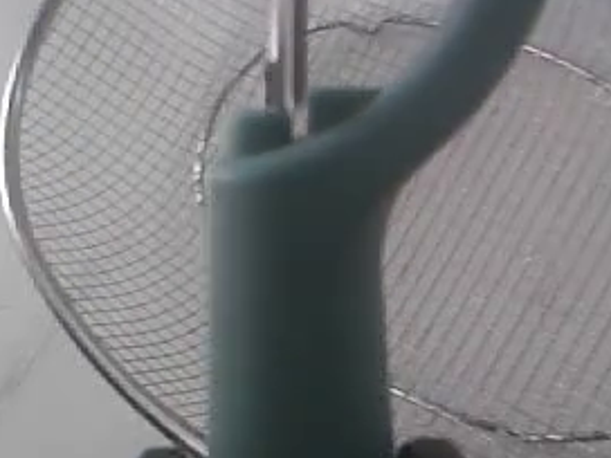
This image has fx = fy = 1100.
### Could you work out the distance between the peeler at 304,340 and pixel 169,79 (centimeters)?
~35.8 cm

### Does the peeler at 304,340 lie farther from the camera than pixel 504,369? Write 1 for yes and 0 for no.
0

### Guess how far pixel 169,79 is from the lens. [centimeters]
Depth: 45.5 cm.

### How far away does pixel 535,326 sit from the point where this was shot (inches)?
13.8 in, roughly.

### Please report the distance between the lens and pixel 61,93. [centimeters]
47.7 cm, roughly.

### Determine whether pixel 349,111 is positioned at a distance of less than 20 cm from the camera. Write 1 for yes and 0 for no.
1

